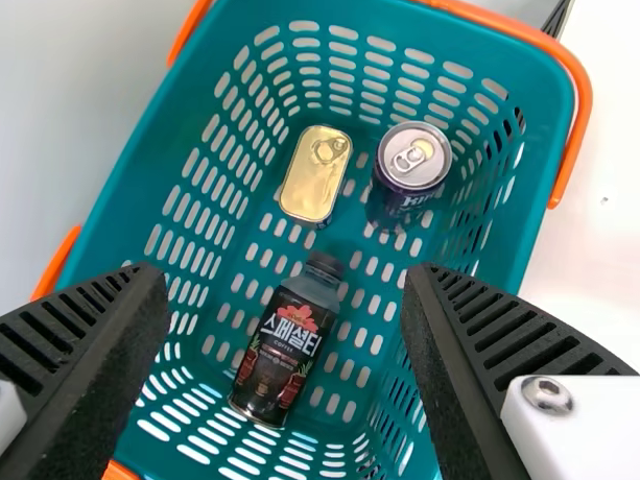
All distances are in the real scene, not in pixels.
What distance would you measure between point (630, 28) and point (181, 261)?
421 millimetres

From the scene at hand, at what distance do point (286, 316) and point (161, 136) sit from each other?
0.185 m

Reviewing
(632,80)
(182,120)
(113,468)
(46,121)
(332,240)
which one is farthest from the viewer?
(332,240)

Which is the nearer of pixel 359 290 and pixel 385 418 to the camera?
pixel 385 418

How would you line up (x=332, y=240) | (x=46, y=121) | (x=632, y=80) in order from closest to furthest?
1. (x=632, y=80)
2. (x=46, y=121)
3. (x=332, y=240)

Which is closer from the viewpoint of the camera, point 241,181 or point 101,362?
point 101,362

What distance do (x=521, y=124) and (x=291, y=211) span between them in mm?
214

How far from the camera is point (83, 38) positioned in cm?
36.5

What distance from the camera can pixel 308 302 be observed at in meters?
0.370

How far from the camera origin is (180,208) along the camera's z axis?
33.4 centimetres

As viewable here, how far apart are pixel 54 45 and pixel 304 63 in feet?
0.752

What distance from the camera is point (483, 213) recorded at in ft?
1.069

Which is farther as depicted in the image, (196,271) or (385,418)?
(196,271)

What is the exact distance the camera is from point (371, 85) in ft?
1.296

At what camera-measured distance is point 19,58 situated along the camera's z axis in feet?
1.196

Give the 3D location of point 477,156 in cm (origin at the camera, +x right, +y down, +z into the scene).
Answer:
(14.9, -8.0, 38.6)

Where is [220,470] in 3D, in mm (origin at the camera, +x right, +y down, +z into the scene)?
(-69, 161, 283)

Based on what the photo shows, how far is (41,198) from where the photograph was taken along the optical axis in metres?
0.349

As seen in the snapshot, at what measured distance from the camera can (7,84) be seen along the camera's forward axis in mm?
362

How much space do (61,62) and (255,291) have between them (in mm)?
286

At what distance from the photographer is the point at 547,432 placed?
0.194 ft

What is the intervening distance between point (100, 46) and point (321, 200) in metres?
0.247

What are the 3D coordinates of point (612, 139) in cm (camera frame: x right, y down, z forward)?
(22.4, -7.7, 31.2)
